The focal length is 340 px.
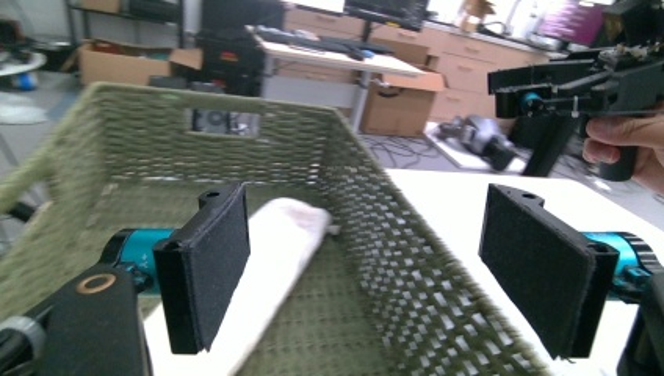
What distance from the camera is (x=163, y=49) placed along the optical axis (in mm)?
2494

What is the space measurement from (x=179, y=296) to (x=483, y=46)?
3352 millimetres

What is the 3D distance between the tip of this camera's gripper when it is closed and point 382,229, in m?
0.177

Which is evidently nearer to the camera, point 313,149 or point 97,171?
point 97,171

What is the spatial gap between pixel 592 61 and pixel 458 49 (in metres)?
2.886

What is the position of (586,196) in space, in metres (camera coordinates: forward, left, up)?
(0.677, -0.510, -0.017)

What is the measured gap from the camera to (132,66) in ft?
7.083

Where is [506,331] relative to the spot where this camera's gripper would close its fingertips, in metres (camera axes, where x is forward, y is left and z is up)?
(0.055, -0.077, -0.064)

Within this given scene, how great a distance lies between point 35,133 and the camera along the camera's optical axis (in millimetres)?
1729

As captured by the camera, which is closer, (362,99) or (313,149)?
(313,149)

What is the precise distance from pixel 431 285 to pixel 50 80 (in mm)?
3007

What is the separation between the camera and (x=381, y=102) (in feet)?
8.313

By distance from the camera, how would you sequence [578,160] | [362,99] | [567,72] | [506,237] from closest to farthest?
1. [506,237]
2. [567,72]
3. [362,99]
4. [578,160]

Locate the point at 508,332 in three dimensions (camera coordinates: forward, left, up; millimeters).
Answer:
(168, -87, -72)

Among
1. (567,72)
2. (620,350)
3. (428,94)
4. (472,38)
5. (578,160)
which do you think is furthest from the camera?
(578,160)

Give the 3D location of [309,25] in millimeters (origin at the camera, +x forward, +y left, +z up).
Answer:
(2296, 156, 1098)

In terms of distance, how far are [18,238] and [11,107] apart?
2.314 meters

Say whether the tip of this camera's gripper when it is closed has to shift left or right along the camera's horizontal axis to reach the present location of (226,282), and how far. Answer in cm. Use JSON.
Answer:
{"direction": "left", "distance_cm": 3.6}

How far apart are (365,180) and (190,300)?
26.2 cm

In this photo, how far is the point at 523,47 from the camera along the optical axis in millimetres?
3002

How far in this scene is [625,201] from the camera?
2.545 meters

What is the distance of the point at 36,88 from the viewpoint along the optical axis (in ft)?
7.135

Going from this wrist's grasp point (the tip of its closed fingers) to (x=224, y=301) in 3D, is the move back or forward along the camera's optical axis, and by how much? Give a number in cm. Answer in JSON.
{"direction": "back", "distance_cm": 3.0}

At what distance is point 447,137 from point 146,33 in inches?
100.80

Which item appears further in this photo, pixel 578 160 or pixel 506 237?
pixel 578 160

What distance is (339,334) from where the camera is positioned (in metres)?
0.280

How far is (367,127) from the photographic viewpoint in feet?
8.600
